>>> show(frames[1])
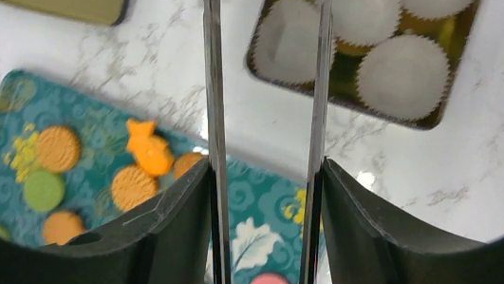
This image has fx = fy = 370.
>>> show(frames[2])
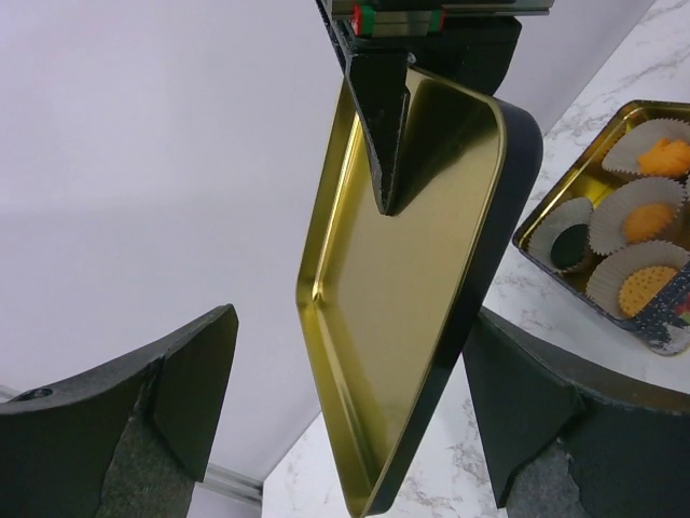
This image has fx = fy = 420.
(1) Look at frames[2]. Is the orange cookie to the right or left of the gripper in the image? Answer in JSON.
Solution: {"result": "right"}
